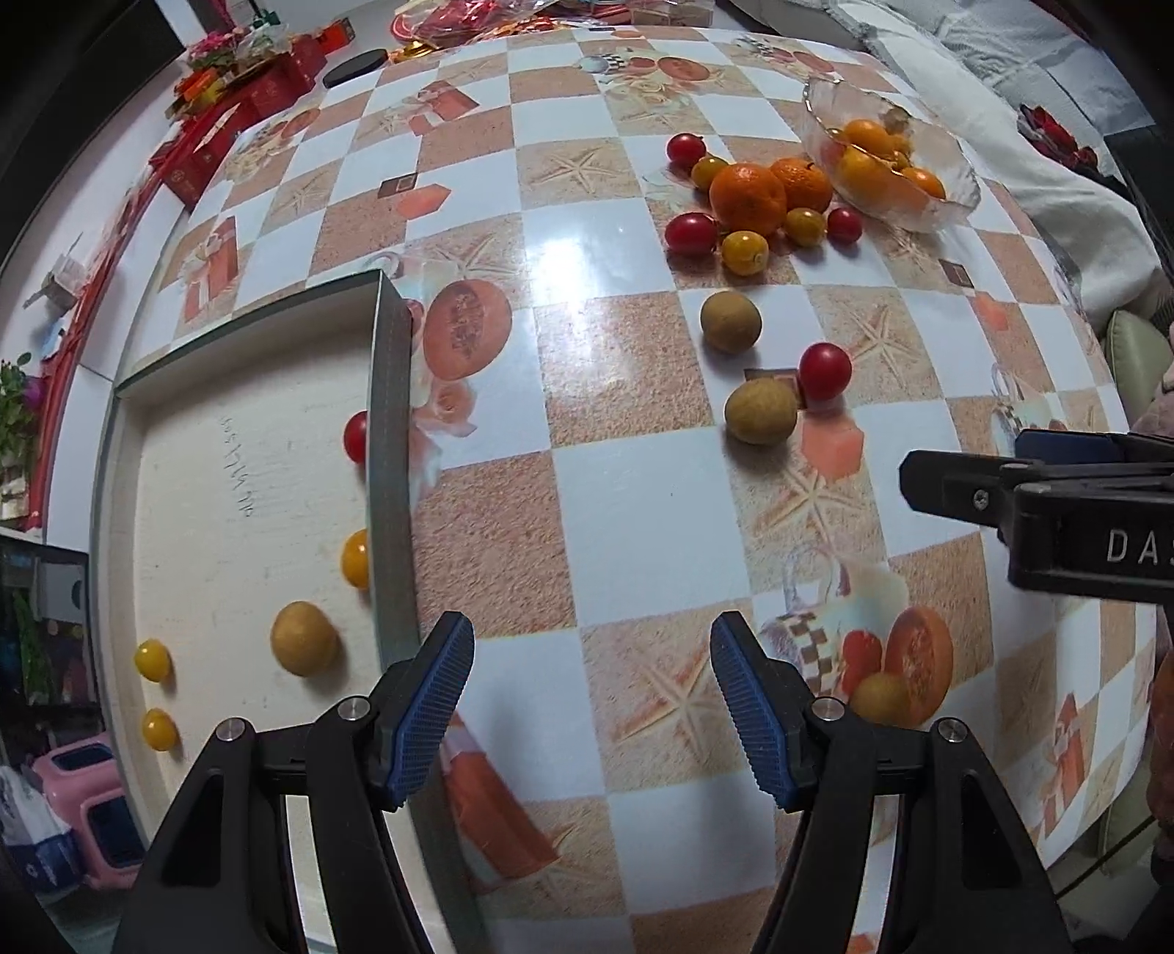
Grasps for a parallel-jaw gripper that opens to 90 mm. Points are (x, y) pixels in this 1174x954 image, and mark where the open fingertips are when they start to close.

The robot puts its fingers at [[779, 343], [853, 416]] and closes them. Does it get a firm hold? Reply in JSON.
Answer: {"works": true}

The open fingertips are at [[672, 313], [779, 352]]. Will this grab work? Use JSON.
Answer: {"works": true}

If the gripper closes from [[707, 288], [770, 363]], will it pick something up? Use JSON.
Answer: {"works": true}

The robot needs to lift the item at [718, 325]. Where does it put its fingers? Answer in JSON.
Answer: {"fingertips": [[674, 310], [777, 356]]}

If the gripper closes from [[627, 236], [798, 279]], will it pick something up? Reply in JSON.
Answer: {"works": true}

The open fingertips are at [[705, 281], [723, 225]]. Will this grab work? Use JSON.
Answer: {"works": false, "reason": "blocked"}

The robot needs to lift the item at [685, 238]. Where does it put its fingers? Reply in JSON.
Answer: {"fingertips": [[625, 222], [803, 291]]}

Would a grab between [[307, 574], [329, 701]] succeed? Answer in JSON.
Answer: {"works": true}

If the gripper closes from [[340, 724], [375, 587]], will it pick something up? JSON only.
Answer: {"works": false, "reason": "slips"}

